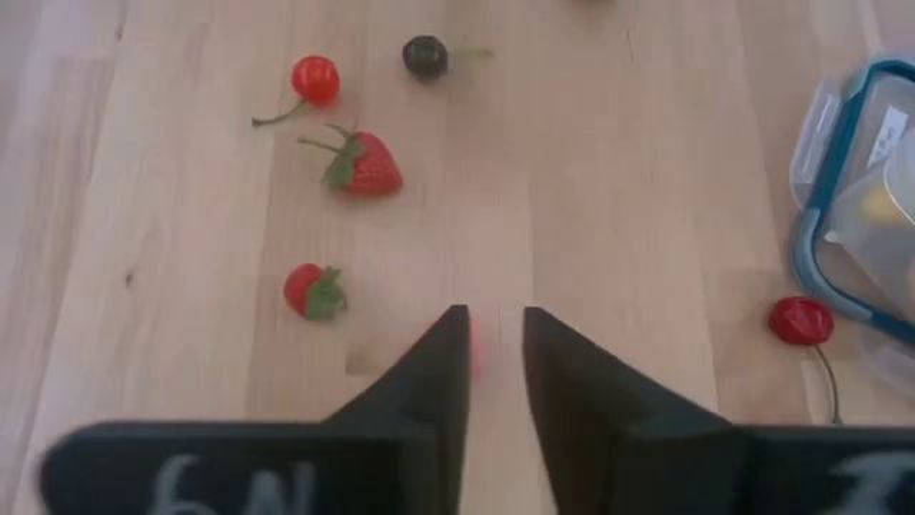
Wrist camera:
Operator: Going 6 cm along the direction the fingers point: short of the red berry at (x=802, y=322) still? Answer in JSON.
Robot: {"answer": true}
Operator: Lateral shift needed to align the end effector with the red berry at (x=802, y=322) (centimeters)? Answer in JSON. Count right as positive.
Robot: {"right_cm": 16.6}
